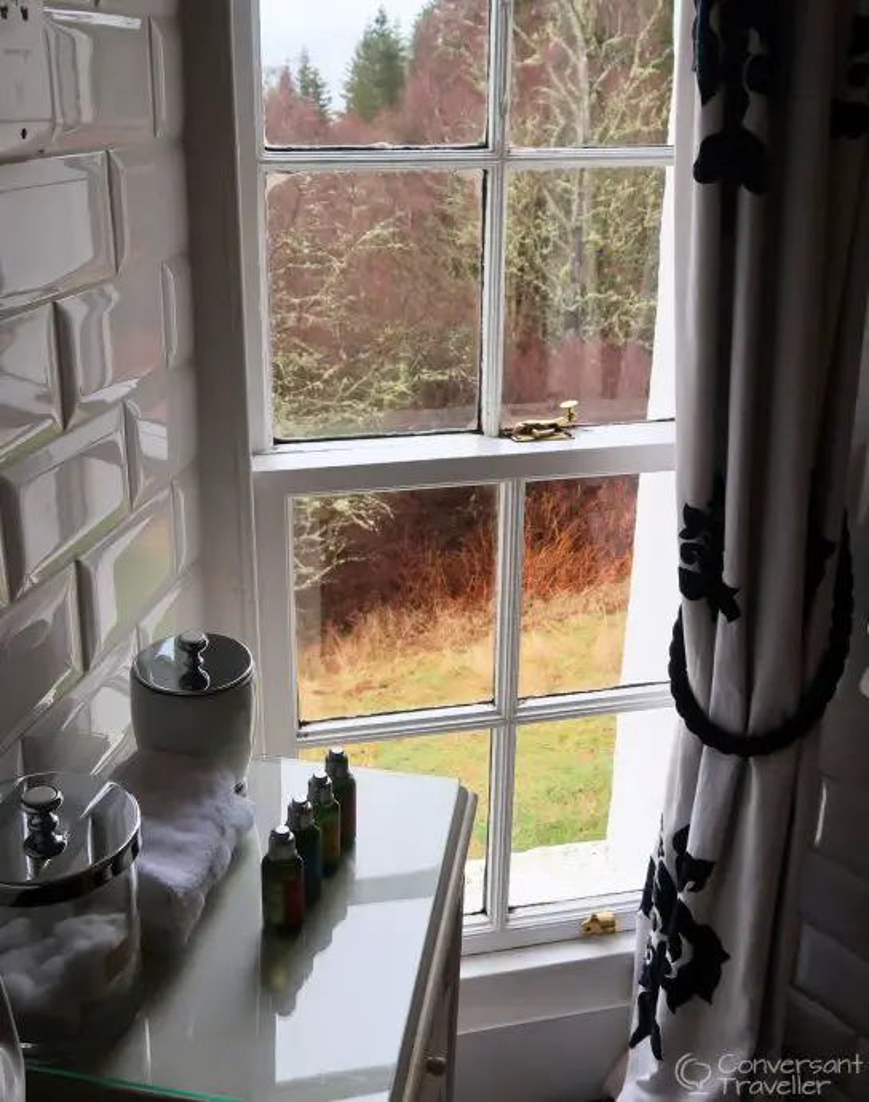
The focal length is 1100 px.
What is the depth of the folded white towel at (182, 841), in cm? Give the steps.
Edges: (138, 751), (175, 952)
Real span ≈ 15.4 cm
Span in pixels = √((175 - 138)² + (952 - 751)²) = 204 px
Depth = focal length × real span / span in pixels = 1100 × 15.4 / 204 = 83.0 cm
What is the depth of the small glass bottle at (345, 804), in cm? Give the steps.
Edges: (331, 749), (351, 851)
Real span ≈ 8.8 cm
Span in pixels = √((351 - 331)² + (851 - 749)²) = 104 px
Depth = focal length × real span / span in pixels = 1100 × 8.8 / 104 = 93.1 cm
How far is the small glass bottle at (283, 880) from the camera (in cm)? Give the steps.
Edges: (280, 824), (284, 936)
Real span ≈ 8.3 cm
Span in pixels = √((284 - 280)² + (936 - 824)²) = 112 px
Depth = focal length × real span / span in pixels = 1100 × 8.3 / 112 = 81.5 cm
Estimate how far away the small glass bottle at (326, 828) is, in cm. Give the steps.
Edges: (316, 773), (336, 872)
Real span ≈ 8.2 cm
Span in pixels = √((336 - 316)² + (872 - 773)²) = 101 px
Depth = focal length × real span / span in pixels = 1100 × 8.2 / 101 = 89.3 cm
